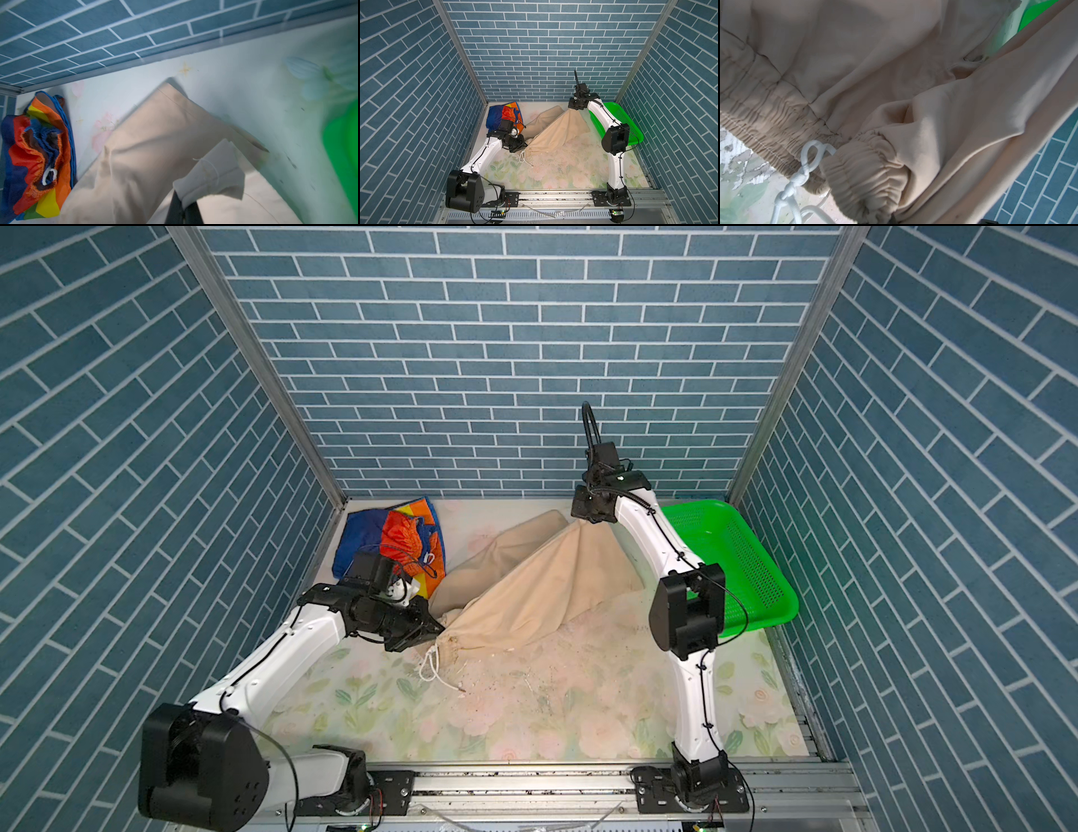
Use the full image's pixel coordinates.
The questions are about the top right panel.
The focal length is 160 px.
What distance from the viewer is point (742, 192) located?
0.14 meters

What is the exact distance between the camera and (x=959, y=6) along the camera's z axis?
0.884ft

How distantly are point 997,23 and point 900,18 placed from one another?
0.26 m

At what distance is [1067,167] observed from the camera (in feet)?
2.04

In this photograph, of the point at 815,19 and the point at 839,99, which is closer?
the point at 815,19

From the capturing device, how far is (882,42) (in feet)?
0.60

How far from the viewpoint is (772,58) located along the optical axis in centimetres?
11.2

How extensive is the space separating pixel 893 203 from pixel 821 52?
0.13 meters

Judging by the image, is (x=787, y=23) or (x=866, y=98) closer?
(x=787, y=23)

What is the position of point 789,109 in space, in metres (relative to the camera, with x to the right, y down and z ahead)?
(-0.092, -0.002, 0.125)

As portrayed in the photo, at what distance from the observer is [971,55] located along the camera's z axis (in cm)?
32.1

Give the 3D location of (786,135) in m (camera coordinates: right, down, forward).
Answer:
(-0.100, 0.020, 0.131)

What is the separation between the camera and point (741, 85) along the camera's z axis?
0.308ft

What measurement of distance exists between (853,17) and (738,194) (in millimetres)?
198

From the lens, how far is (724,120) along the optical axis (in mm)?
102

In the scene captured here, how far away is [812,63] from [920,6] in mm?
152

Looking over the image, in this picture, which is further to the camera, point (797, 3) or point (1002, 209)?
point (1002, 209)
